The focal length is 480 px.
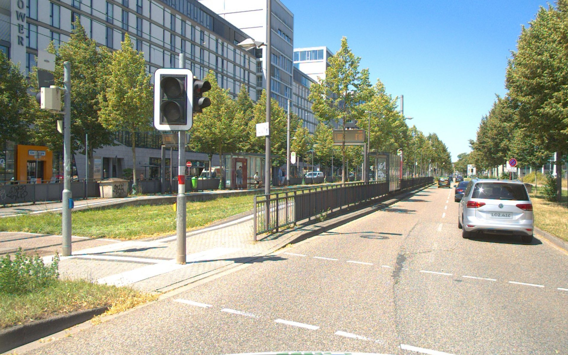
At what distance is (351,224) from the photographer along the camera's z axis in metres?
16.2

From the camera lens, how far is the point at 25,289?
5369 millimetres

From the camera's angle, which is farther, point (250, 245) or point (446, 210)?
point (446, 210)

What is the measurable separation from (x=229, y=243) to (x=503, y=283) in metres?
5.91

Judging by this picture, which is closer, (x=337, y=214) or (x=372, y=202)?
(x=337, y=214)

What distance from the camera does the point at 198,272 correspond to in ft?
24.8

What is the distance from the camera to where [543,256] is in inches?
414

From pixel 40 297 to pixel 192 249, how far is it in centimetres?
529

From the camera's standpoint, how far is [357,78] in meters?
21.6

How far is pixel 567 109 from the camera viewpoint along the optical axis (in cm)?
2453

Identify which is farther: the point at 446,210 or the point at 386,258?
the point at 446,210

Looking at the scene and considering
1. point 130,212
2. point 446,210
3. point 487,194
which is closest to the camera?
point 487,194

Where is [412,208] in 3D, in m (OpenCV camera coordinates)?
(6.79, 1.76, 26.10)

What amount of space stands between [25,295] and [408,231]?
1181 cm

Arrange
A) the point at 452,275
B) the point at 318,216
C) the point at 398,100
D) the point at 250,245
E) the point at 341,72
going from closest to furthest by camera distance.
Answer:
the point at 452,275 → the point at 250,245 → the point at 318,216 → the point at 341,72 → the point at 398,100

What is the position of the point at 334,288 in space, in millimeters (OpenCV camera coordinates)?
(661, 1562, 6852)

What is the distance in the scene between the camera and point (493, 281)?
303 inches

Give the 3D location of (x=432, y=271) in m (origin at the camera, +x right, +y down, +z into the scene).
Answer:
(2.53, 1.62, 8.39)

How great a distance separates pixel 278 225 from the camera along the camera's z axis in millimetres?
12384

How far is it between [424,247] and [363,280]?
4.42 meters

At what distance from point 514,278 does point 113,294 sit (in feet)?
20.6

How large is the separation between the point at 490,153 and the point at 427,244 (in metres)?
69.1

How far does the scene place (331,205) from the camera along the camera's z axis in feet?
55.1
